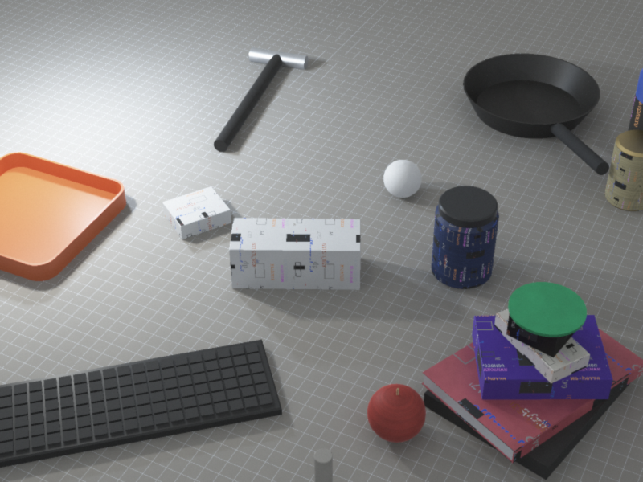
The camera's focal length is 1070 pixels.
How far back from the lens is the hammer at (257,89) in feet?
6.4 ft
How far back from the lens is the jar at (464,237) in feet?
4.9 ft
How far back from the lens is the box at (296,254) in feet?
5.0 ft
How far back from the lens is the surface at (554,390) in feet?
4.3 ft
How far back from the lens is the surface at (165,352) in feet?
4.8 ft
